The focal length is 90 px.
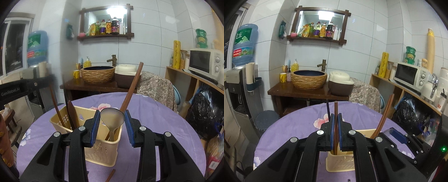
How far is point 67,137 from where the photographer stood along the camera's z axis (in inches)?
2.58

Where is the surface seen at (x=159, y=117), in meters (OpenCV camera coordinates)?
(0.222, 0.130, 0.348)

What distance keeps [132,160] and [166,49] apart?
1.269 metres

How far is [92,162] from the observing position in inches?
6.93

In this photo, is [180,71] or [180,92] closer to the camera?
[180,71]

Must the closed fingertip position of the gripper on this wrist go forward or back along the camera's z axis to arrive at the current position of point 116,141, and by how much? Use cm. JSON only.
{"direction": "back", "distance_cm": 2.2}

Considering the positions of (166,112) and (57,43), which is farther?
(57,43)

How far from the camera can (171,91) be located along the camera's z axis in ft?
2.200

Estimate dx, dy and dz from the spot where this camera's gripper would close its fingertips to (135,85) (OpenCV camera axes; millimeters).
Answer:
(41, -45, 25)

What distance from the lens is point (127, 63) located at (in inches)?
42.71

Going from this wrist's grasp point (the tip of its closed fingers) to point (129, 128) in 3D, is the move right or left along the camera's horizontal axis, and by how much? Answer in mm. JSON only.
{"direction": "right", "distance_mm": 18}

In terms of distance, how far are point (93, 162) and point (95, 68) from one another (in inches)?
38.62

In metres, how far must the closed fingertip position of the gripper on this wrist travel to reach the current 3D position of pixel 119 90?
0.596

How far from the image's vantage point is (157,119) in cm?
34.2

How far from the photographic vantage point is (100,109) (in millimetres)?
429

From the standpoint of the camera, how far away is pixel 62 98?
36.99 inches

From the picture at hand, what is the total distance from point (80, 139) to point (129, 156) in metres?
0.222

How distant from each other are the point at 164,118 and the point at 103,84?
0.597 m

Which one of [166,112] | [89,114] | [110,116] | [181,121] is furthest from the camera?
[166,112]

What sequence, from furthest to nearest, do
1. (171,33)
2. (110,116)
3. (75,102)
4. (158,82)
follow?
(171,33) → (158,82) → (75,102) → (110,116)

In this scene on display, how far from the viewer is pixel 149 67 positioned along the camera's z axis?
105.8 cm

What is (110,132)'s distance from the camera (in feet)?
0.389

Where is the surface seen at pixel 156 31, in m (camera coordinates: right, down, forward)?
(0.597, -0.803, 0.846)

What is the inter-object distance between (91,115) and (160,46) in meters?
1.211

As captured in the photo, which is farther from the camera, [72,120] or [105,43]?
[105,43]

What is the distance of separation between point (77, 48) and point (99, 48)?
0.339 meters

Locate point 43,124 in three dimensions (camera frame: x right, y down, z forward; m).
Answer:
(-0.321, 0.160, 0.280)
